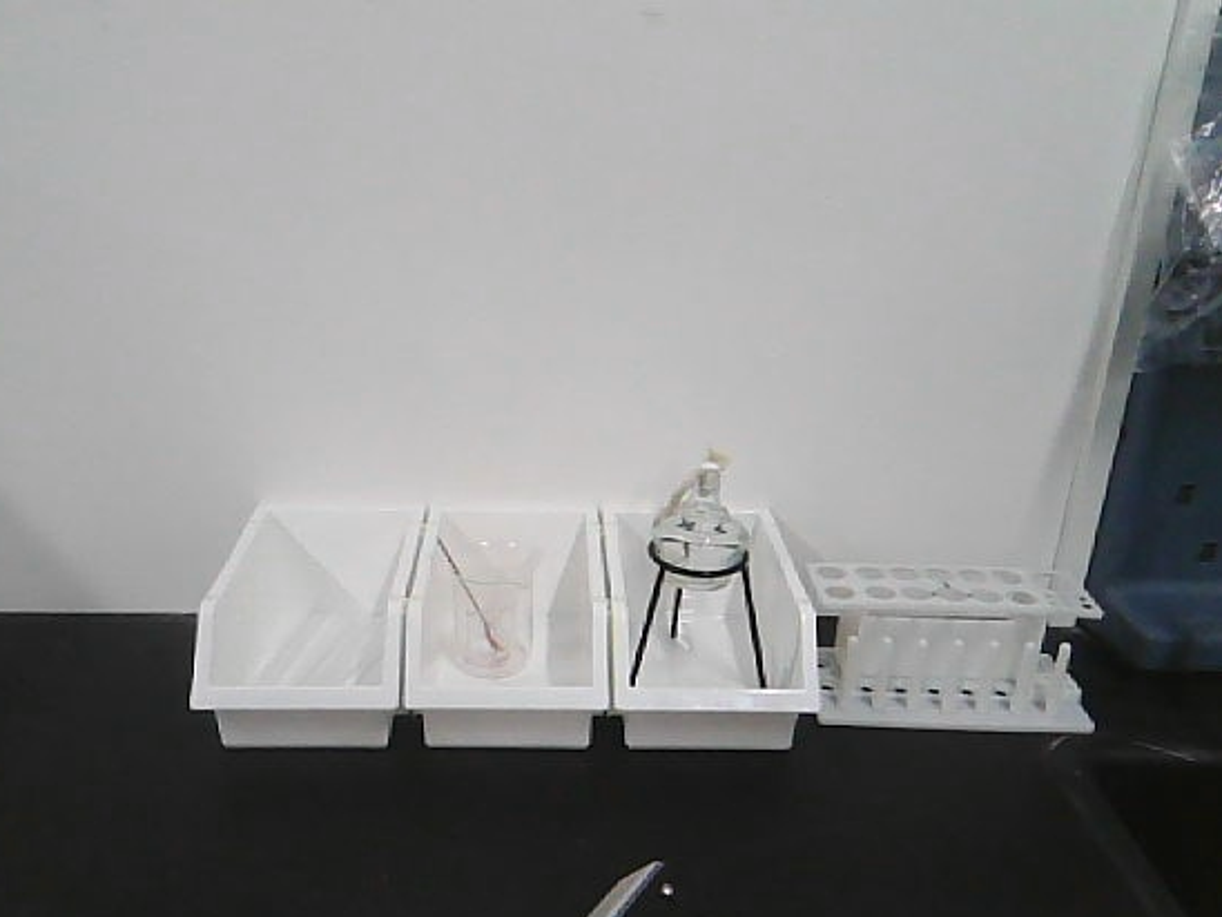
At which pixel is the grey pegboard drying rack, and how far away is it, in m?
(1169, 578), 0.995 m
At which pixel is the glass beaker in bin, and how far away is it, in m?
(491, 574), 1.015 m
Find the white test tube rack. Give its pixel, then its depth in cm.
(928, 645), 93.3 cm
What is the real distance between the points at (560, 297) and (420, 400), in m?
0.151
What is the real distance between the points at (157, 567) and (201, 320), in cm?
24.5
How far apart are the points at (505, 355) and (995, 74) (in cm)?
44.4
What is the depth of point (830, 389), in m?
0.954
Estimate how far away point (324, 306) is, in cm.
93.3
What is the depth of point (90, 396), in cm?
97.3
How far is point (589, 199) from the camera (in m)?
0.892
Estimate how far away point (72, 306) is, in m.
0.940
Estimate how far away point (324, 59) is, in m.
0.856
